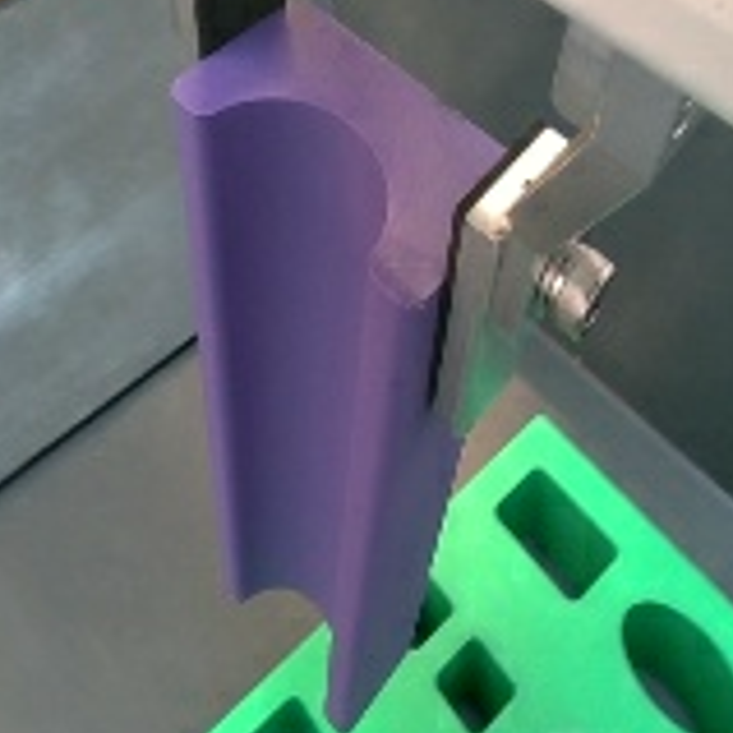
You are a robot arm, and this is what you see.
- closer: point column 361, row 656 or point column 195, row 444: point column 361, row 656
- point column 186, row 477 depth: 439 mm
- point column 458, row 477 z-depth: 431 mm
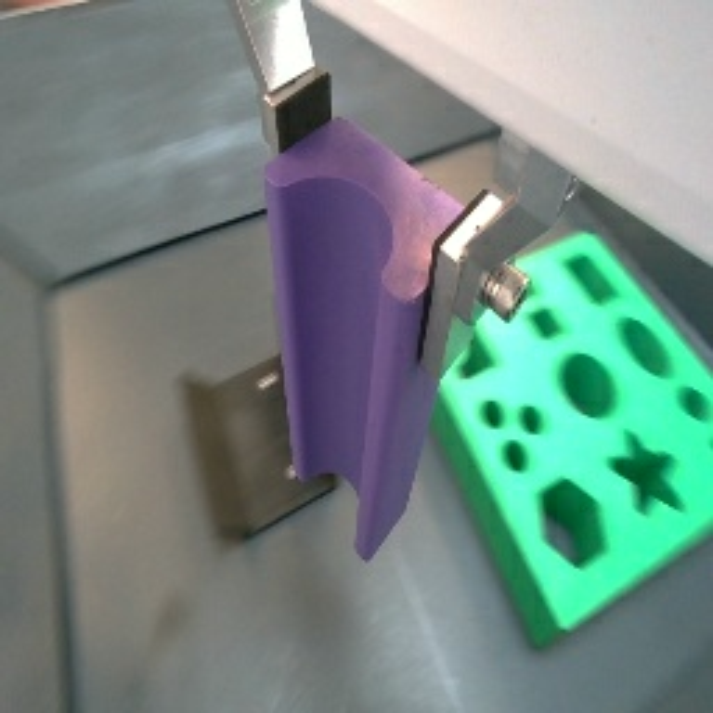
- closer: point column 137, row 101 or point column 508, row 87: point column 508, row 87
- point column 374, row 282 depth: 154 mm
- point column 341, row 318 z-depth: 172 mm
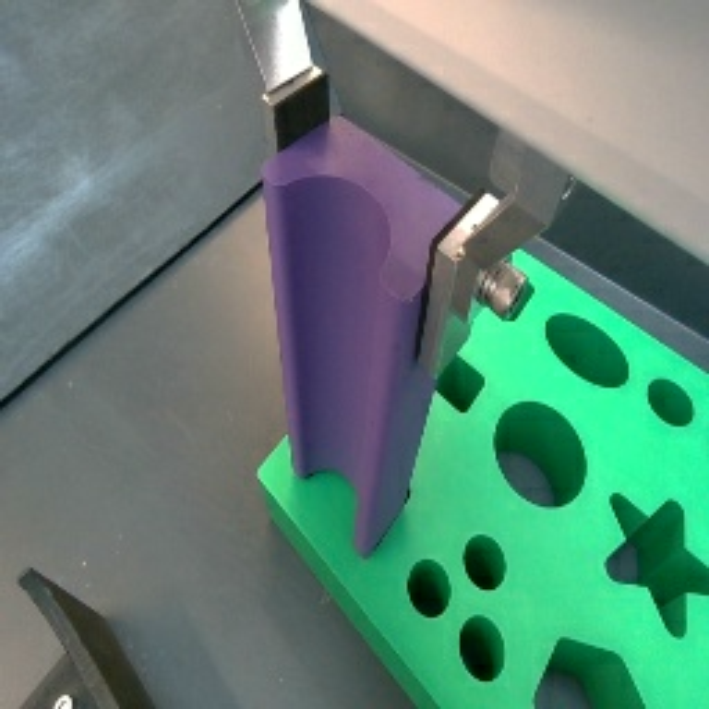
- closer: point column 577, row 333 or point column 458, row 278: point column 458, row 278
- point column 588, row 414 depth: 263 mm
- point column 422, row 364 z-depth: 126 mm
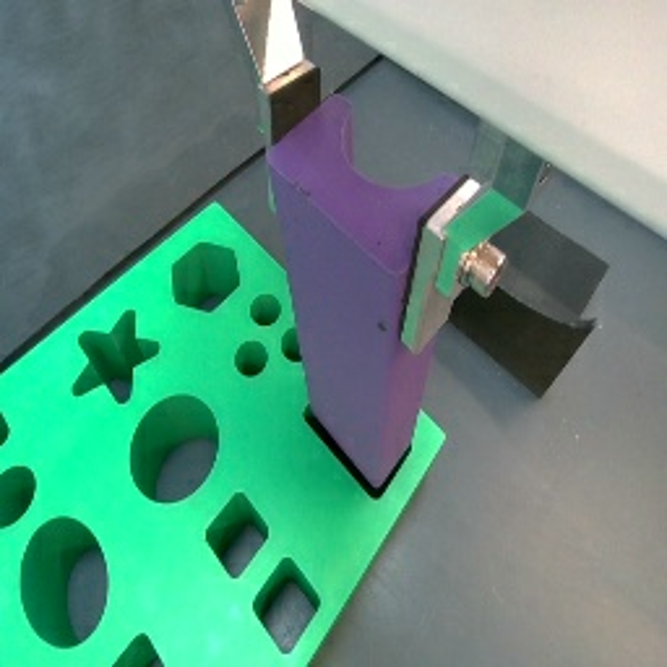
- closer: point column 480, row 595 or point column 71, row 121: point column 480, row 595
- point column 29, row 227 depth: 321 mm
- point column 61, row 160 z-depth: 330 mm
